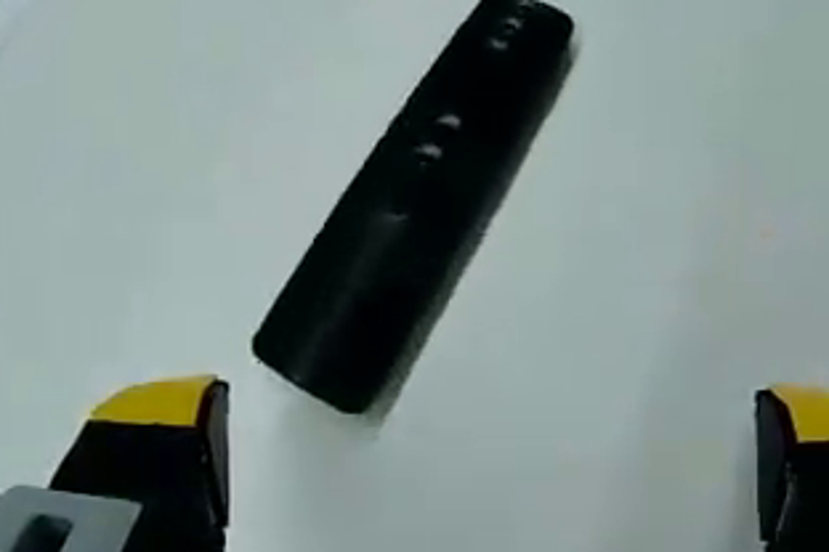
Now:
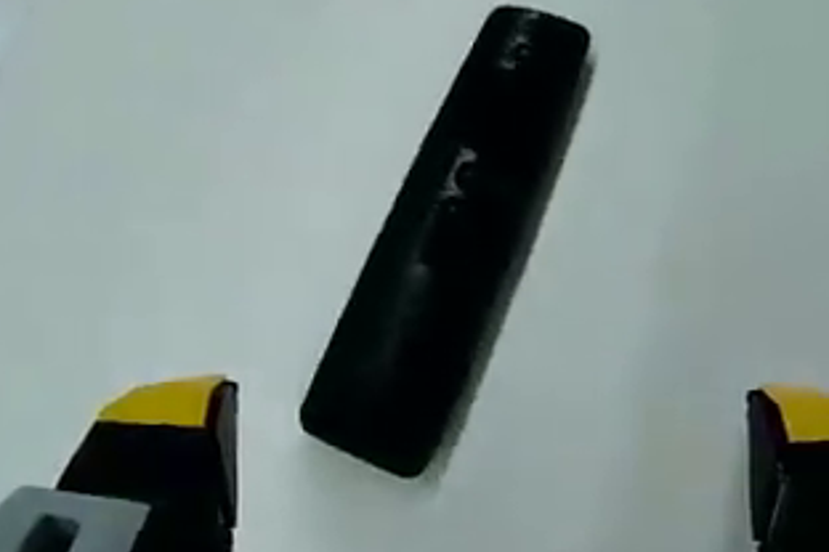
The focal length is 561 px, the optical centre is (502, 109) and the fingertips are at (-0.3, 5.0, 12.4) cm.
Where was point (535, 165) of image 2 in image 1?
[508, 134]
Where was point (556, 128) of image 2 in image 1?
[533, 104]
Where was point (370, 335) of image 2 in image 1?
[331, 275]
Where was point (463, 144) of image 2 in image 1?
[447, 110]
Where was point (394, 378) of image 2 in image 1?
[348, 315]
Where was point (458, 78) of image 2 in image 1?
[446, 50]
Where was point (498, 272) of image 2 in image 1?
[461, 228]
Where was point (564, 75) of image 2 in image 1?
[546, 57]
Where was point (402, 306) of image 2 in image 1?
[367, 250]
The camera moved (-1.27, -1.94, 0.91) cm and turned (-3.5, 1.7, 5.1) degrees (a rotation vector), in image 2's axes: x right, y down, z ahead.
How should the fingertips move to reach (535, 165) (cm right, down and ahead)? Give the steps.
In image 1: (508, 134)
Lens distortion: small
With the camera's turn undone = (508, 134) rotated by (3.5, -1.7, -5.1) degrees = (492, 100)
Shift in y = 100 - 165 = -65 px
Pixels from centre = 100 - 109 = -9 px
Depth = (focal length × move down - pixels from centre × move ahead) / shift = (561 × (-1.94) - (-9) × 0.91) / (-65) = (-1088.34 - (-8.19)) / (-65) = -1080.15 / (-65) = 16.6 cm
Right of the camera = (x - centre x) × depth / focal length = (535 - 502) × 16.6 / 561 = 1.0 cm
Down from the camera = (y - centre y) × depth / focal length = (165 - 109) × 16.6 / 561 = 1.7 cm
Offset = (right, down, depth) - fingertips = (1.0, 1.7, 16.6) - (-0.3, 5.0, 12.4) = (1.3, -3.3, 4.2) cm
Would closing now pinch that exact spot? no
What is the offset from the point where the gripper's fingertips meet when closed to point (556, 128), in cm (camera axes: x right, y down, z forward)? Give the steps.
In image 1: (533, 104)
Lens distortion: small
With the camera's turn undone = (533, 104) rotated by (3.5, -1.7, -5.1) degrees = (514, 68)
Shift in y = 68 - 128 = -60 px
Pixels from centre = 68 - 109 = -41 px
Depth = (focal length × move down - pixels from centre × move ahead) / shift = (561 × (-1.94) - (-41) × 0.91) / (-60) = (-1088.34 - (-37.31)) / (-60) = -1051.03 / (-60) = 17.5 cm
Right of the camera = (x - centre x) × depth / focal length = (556 - 502) × 17.5 / 561 = 1.7 cm
Down from the camera = (y - centre y) × depth / focal length = (128 - 109) × 17.5 / 561 = 0.6 cm
Offset = (right, down, depth) - fingertips = (1.7, 0.6, 17.5) - (-0.3, 5.0, 12.4) = (2.0, -4.4, 5.1) cm
Would closing now pinch that exact spot? no
